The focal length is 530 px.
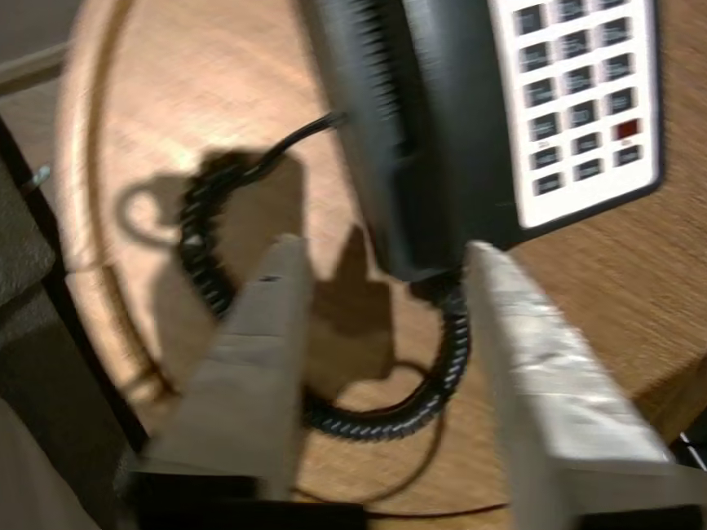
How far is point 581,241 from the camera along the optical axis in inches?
12.11

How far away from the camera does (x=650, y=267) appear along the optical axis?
319 mm

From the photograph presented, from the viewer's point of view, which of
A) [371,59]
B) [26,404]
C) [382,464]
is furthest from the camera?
[26,404]

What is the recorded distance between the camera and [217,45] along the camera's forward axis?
24.6 centimetres

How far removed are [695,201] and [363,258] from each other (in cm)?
20.8

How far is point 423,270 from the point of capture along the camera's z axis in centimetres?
24.2

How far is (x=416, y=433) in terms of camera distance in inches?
11.60

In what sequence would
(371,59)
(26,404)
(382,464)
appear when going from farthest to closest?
(26,404) → (382,464) → (371,59)

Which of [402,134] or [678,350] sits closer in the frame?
[402,134]

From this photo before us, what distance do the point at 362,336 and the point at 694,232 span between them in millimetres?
215

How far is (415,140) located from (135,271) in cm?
14.4

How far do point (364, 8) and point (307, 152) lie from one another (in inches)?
2.87

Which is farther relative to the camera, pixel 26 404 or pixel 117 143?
pixel 26 404

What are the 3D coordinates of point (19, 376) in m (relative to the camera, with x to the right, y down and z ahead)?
(-0.325, 0.109, 0.501)

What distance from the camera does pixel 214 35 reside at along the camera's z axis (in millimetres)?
245

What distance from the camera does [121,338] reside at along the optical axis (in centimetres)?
24.9

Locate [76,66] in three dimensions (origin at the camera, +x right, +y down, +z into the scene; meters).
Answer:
(-0.121, -0.087, 0.230)

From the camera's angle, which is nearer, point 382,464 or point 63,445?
point 382,464

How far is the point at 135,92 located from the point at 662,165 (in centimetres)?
25.6

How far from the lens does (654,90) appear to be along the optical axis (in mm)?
249

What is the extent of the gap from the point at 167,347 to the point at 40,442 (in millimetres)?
354

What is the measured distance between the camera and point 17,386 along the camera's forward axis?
496 mm

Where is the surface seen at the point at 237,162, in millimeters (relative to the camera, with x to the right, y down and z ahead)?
(-55, -49, 253)
